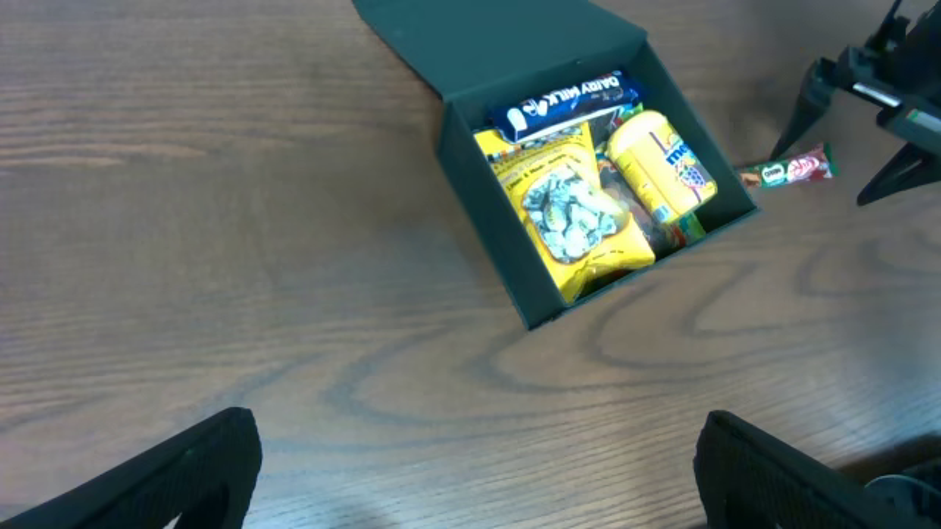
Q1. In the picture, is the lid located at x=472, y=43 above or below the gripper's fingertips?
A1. Above

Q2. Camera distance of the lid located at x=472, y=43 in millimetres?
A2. Approximately 464 mm

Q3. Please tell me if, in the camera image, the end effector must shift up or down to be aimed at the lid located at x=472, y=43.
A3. Up

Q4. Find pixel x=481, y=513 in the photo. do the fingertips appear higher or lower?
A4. Higher

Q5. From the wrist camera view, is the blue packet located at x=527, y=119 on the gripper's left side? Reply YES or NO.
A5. NO

